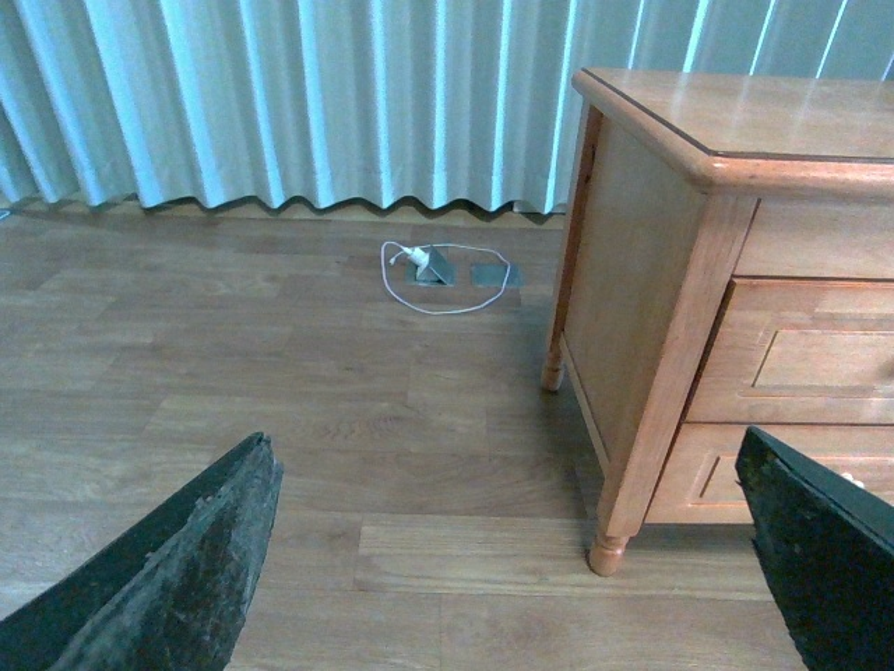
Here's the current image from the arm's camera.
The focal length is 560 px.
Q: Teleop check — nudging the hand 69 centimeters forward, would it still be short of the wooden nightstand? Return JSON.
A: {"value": false}
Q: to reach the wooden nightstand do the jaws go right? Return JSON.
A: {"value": true}
